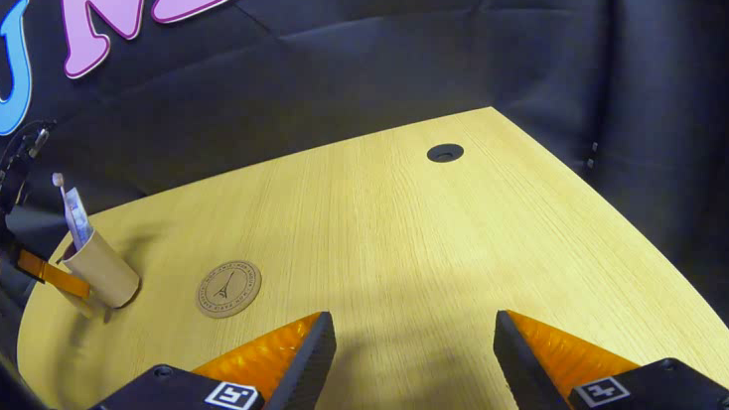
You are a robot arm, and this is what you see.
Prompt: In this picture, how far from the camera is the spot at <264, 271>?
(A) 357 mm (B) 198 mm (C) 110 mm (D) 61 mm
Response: (A) 357 mm

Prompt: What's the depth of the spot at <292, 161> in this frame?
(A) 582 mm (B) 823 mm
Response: (A) 582 mm

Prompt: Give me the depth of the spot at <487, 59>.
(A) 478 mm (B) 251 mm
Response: (A) 478 mm

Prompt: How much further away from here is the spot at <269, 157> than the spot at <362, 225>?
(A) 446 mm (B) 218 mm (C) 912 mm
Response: (B) 218 mm

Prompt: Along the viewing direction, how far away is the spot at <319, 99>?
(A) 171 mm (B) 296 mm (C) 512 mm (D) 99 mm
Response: (C) 512 mm

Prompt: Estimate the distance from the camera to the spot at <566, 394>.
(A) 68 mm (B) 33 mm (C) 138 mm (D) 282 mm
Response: (A) 68 mm

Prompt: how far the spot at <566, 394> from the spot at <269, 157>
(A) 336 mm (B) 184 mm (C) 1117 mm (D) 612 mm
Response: (D) 612 mm

